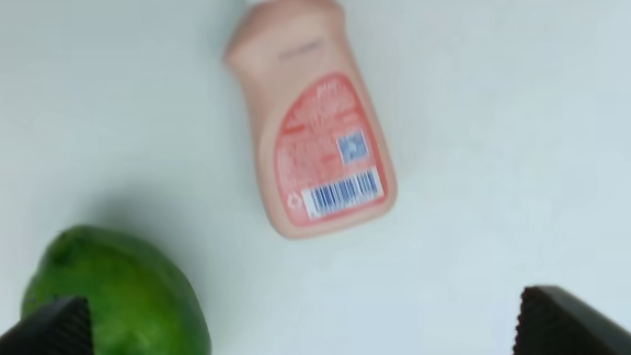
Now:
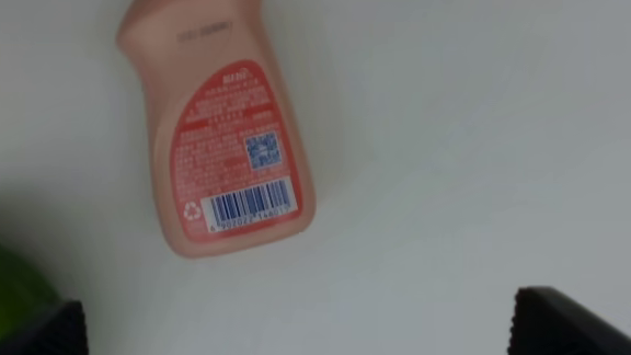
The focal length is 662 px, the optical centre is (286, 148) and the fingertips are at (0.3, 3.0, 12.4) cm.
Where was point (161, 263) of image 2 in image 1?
[267, 243]
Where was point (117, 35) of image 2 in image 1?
[223, 56]
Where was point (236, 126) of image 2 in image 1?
[329, 128]
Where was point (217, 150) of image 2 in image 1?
[314, 149]
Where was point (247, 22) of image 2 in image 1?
[334, 39]
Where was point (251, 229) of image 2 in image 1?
[344, 213]
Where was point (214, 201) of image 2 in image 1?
[313, 191]
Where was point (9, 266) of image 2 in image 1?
[148, 253]
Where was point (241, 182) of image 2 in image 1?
[335, 174]
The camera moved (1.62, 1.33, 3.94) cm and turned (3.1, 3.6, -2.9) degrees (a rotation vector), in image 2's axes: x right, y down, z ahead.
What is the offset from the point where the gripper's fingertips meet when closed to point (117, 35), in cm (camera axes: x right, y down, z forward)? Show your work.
Match in image 1: (223, 56)
Lens distortion: small
Without the rotation = (223, 56) rotated by (-3.1, -3.6, 2.9) degrees = (185, 88)
Shift in x = 185 - 117 = 68 px
Pixels from centre = 185 - 286 = -101 px
Depth = (focal length * move right - pixels from centre * move ahead) / shift = (662 * 1.62 - (-101) * 3.94) / 68 = (1072.44 - (-397.94)) / 68 = 1470.38 / 68 = 21.6 cm
Right of the camera = (x - centre x) * depth / focal length = (117 - 286) * 21.6 / 662 = -5.5 cm
Down from the camera = (y - centre y) * depth / focal length = (35 - 148) * 21.6 / 662 = -3.7 cm
Offset = (right, down, depth) - fingertips = (-5.5, -3.7, 21.6) - (0.3, 3.0, 12.4) = (-5.8, -6.7, 9.2) cm
Would closing now pinch that exact spot? no
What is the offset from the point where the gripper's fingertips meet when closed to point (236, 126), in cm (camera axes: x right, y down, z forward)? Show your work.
Match in image 1: (329, 128)
Lens distortion: small
Without the rotation = (329, 128) rotated by (-3.1, -3.6, 2.9) degrees = (287, 165)
Shift in x = 287 - 236 = 51 px
Pixels from centre = 287 - 286 = 1 px
Depth = (focal length * move right - pixels from centre * move ahead) / shift = (662 * 1.62 - 1 * 3.94) / 51 = (1072.44 - 3.94) / 51 = 1068.5 / 51 = 21.0 cm
Right of the camera = (x - centre x) * depth / focal length = (236 - 286) * 21.0 / 662 = -1.6 cm
Down from the camera = (y - centre y) * depth / focal length = (126 - 148) * 21.0 / 662 = -0.7 cm
Offset = (right, down, depth) - fingertips = (-1.6, -0.7, 21.0) - (0.3, 3.0, 12.4) = (-1.9, -3.7, 8.6) cm
Would closing now pinch that exact spot? no
